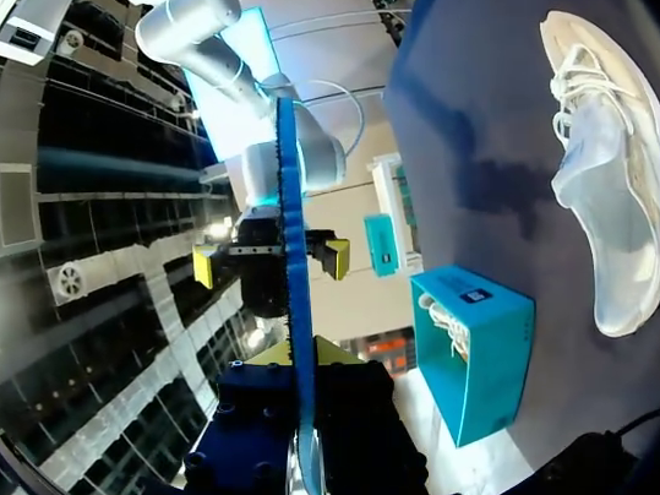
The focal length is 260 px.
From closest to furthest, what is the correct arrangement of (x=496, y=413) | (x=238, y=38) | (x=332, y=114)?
(x=496, y=413), (x=238, y=38), (x=332, y=114)

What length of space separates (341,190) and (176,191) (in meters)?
4.44

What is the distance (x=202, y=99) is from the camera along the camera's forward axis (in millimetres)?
1422

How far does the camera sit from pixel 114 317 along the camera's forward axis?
287.6cm

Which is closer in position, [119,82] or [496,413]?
[496,413]

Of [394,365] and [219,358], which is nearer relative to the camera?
[394,365]

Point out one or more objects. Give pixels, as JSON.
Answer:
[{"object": "shoe", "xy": [611, 172]}]

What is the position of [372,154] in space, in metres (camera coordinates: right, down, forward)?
(0.378, -0.789, 2.110)

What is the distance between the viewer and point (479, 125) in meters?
0.38

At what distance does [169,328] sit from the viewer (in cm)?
396.3

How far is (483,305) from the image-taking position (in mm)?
385

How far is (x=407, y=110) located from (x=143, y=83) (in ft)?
19.55

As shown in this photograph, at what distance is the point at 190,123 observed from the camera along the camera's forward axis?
17.539ft

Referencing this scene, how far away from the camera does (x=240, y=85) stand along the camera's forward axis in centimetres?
42.8

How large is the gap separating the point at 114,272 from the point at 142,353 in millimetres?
1441

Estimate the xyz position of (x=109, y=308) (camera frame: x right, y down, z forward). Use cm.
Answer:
(-335.1, 98.9, 283.0)

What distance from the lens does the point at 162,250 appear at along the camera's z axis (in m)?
4.22

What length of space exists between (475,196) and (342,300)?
217.8cm
